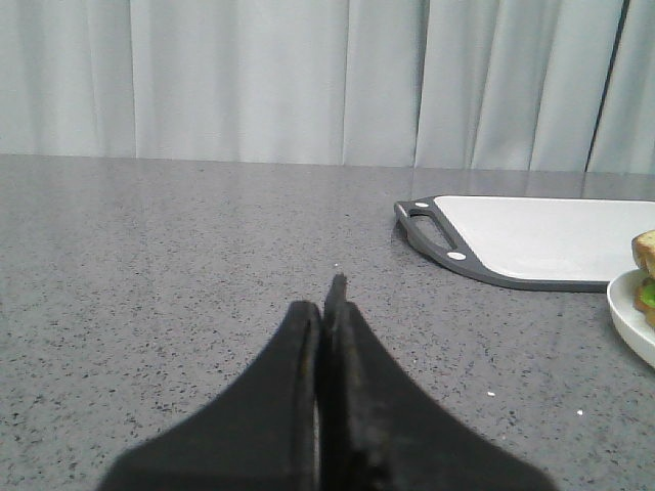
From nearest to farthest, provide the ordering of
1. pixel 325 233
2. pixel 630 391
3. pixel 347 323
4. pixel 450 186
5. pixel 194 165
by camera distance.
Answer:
pixel 347 323 → pixel 630 391 → pixel 325 233 → pixel 450 186 → pixel 194 165

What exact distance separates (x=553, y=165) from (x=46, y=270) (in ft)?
2.392

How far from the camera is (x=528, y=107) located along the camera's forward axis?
0.790m

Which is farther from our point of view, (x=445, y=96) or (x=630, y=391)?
(x=445, y=96)

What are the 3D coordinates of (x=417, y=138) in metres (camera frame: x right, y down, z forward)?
(0.138, -0.131, 0.783)

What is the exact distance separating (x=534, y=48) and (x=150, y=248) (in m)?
0.631

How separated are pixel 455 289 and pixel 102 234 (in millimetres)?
318

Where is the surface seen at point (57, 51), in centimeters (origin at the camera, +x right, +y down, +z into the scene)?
(-37.7, -23.9, 70.5)

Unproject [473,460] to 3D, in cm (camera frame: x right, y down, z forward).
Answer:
(1.7, 2.8, 5.9)

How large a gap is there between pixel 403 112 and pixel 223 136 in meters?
0.277

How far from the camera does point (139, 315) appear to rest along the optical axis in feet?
1.087

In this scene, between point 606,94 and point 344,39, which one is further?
point 606,94

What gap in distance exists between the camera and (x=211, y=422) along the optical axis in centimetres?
6.7

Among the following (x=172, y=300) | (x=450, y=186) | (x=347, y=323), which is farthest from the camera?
(x=450, y=186)

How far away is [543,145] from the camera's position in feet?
2.628

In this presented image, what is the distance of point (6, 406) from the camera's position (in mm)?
245

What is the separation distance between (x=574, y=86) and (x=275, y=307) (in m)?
0.645

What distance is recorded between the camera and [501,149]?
80.5 centimetres

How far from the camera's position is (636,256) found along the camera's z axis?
13.82 inches

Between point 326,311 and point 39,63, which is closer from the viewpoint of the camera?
point 326,311

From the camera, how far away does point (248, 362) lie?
11.14 inches

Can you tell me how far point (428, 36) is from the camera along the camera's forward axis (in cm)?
72.7

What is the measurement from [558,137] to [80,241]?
0.696 m
